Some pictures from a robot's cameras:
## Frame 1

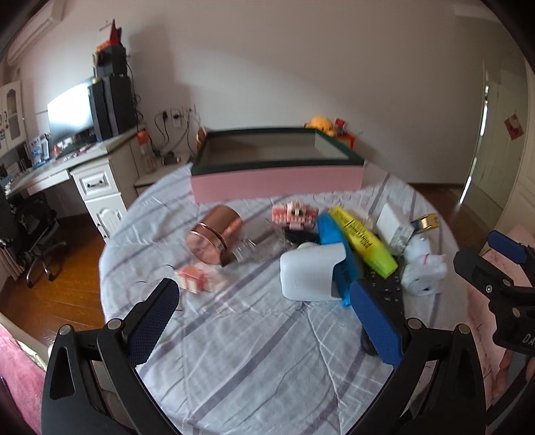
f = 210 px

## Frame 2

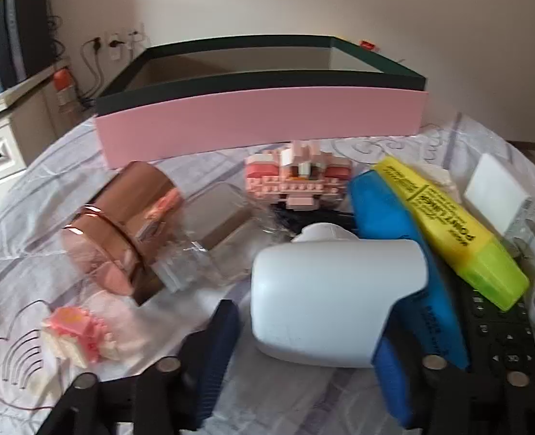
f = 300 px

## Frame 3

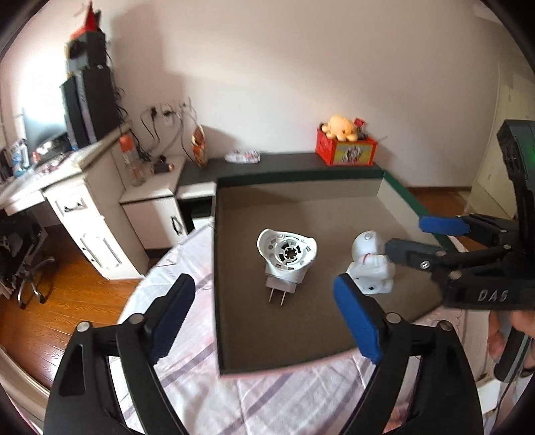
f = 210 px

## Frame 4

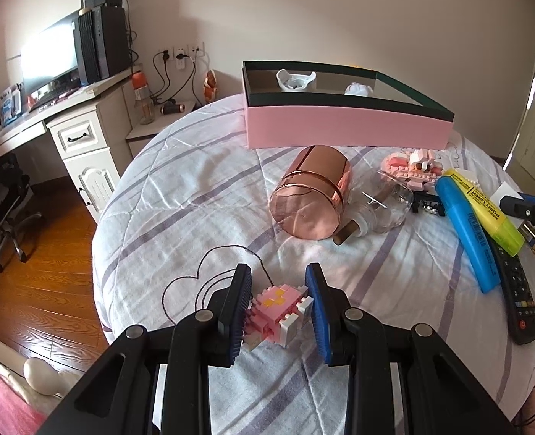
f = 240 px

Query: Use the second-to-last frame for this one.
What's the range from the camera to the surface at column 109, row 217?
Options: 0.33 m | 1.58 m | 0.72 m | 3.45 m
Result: 0.72 m
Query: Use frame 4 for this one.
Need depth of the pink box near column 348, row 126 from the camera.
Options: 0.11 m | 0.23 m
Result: 0.23 m
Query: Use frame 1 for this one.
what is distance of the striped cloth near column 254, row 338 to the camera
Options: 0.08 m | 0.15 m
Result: 0.15 m
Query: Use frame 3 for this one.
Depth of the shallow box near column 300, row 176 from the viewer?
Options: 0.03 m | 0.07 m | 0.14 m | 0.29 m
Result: 0.29 m
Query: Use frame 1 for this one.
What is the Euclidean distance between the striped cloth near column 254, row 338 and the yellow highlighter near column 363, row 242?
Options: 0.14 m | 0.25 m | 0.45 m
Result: 0.14 m
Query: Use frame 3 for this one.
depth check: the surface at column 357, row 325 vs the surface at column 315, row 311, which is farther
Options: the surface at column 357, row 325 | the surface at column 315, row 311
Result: the surface at column 315, row 311
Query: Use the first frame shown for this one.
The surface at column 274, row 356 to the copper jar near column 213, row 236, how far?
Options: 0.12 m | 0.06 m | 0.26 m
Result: 0.12 m
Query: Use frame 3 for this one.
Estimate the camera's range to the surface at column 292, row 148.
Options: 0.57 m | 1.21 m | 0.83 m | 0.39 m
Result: 1.21 m
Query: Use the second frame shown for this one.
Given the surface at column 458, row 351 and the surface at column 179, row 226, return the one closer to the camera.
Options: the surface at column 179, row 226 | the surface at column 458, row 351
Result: the surface at column 458, row 351
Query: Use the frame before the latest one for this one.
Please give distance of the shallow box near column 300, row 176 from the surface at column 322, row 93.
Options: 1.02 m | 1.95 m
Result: 1.02 m
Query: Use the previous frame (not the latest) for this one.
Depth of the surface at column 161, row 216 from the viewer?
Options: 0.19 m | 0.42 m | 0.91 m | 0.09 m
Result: 0.91 m
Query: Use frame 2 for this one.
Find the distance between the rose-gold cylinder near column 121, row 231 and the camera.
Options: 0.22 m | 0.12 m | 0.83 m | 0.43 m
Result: 0.12 m
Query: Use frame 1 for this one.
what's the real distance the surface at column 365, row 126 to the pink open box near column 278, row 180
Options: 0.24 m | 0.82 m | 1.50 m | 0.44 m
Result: 1.50 m
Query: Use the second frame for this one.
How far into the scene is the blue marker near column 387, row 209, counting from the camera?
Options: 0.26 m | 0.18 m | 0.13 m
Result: 0.13 m
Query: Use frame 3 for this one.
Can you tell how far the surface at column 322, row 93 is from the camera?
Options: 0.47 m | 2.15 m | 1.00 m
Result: 1.00 m
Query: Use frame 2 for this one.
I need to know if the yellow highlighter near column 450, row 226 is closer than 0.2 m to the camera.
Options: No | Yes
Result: Yes
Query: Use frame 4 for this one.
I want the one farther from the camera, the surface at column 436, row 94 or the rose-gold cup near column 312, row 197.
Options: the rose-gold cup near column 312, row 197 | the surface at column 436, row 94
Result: the surface at column 436, row 94
